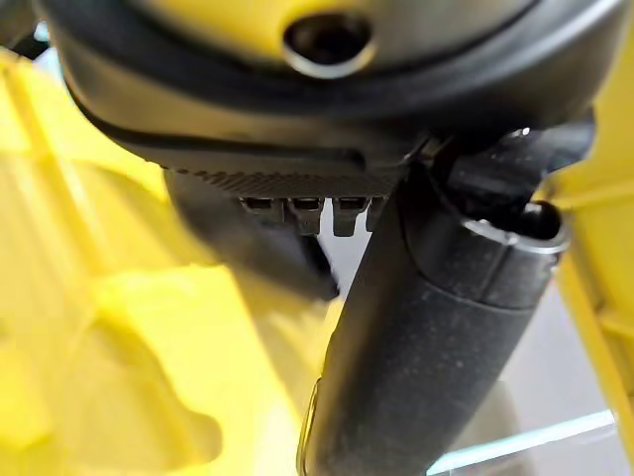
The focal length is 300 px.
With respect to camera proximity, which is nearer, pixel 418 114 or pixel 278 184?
pixel 418 114

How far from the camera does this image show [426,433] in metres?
0.070

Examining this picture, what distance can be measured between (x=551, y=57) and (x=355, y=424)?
0.082 metres

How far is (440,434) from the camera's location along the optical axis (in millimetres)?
70

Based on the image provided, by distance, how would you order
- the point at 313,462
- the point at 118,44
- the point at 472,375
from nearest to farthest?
the point at 118,44 → the point at 472,375 → the point at 313,462

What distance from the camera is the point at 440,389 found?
6.4cm

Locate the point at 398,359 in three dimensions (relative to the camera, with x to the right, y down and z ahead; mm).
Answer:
(14, 23, 63)

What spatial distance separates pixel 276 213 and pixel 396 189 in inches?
2.16

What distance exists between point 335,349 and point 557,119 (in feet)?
0.221

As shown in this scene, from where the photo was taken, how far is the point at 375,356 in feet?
0.217

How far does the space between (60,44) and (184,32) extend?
20 mm

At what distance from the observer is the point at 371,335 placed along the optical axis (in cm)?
6.6

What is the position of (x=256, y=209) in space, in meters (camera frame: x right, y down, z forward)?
(-0.026, -0.014, 0.105)

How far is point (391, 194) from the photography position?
0.066m

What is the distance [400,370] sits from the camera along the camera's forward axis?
0.211 feet

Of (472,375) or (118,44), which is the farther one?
(472,375)

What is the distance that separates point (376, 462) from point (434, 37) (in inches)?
3.58

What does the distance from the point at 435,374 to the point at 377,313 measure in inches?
0.66

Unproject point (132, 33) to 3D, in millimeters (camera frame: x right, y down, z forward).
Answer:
(-27, -30, 41)

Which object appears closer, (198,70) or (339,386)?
(198,70)

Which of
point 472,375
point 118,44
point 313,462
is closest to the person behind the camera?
point 118,44

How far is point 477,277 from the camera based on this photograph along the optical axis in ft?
0.175

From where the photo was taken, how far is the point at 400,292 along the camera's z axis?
0.060 meters
